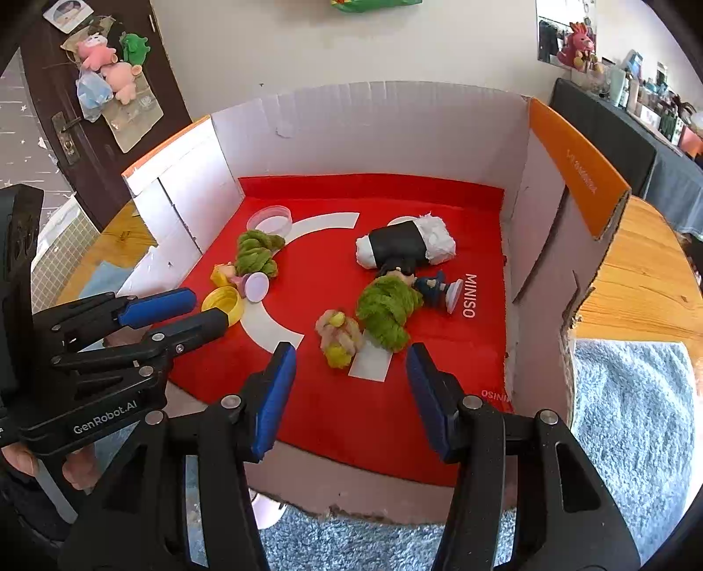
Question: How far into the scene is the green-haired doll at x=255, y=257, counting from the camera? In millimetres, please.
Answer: 170

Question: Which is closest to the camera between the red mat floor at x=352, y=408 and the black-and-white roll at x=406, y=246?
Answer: red mat floor

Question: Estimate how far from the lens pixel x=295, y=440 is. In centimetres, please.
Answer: 11

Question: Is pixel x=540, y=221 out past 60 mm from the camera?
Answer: yes

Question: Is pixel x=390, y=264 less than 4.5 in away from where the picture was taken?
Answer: no

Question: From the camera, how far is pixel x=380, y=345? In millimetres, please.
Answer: 140

